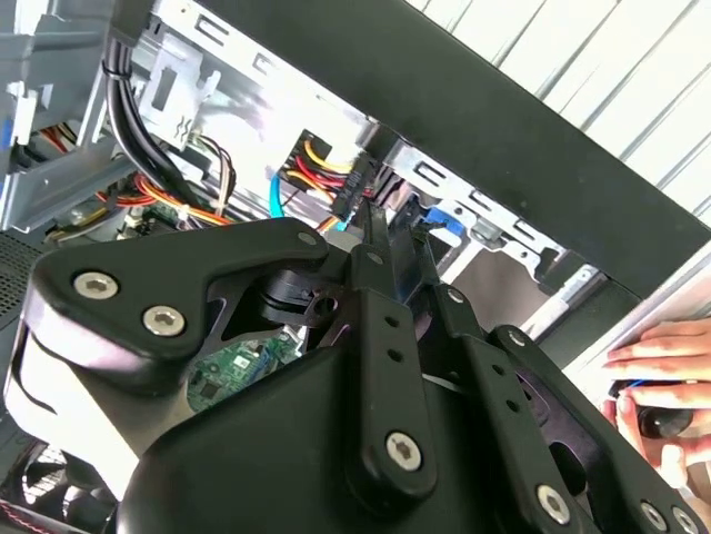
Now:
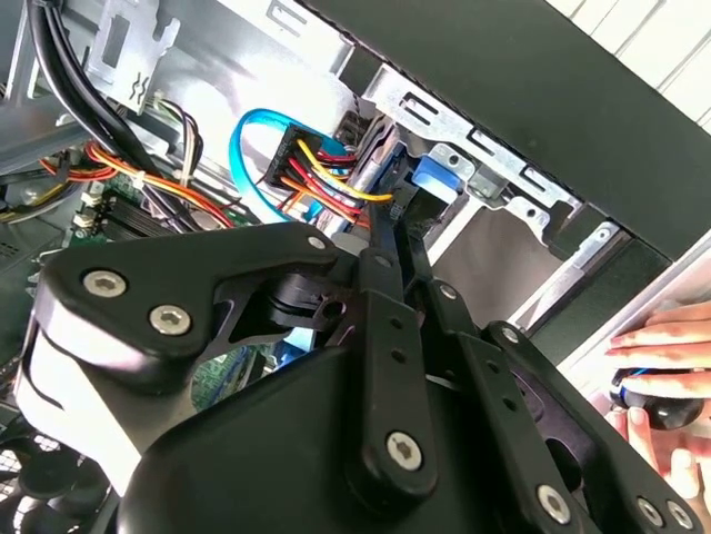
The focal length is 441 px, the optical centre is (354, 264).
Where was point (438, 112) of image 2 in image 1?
[445, 177]
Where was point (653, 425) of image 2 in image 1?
[649, 434]
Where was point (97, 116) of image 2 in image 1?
[149, 158]
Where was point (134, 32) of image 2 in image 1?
[181, 81]
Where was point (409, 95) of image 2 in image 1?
[422, 163]
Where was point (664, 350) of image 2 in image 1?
[659, 363]
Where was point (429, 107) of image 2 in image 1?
[438, 173]
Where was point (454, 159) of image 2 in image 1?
[459, 211]
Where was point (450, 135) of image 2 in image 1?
[455, 194]
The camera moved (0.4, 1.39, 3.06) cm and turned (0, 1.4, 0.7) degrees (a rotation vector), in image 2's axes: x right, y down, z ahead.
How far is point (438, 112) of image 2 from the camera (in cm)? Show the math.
Match in image 1: (445, 177)
Lens distortion: small
Without the rotation = (445, 177) rotated by (0, -1.4, -0.7) degrees = (433, 176)
Parallax in y = 176 − 112 = 64 px
Pixels from centre = 176 − 264 = -88 px
Depth = (focal length × move down − pixels from centre × move ahead) ÷ parallax = (441 × 1.39 − (-88) × 3.06) ÷ 64 = (612.99 − (-269.28)) ÷ 64 = 882.27 ÷ 64 = 13.8 cm
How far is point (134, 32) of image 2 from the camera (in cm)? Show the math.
Match in image 1: (181, 81)
Lens distortion: small
Without the rotation = (181, 81) rotated by (0, -1.4, -0.7) degrees = (166, 81)
Parallax in y = 81 − 32 = 49 px
Pixels from centre = 81 − 264 = -183 px
Depth = (focal length × move down − pixels from centre × move ahead) ÷ parallax = (441 × 1.39 − (-183) × 3.06) ÷ 49 = (612.99 − (-559.98)) ÷ 49 = 1172.97 ÷ 49 = 23.9 cm
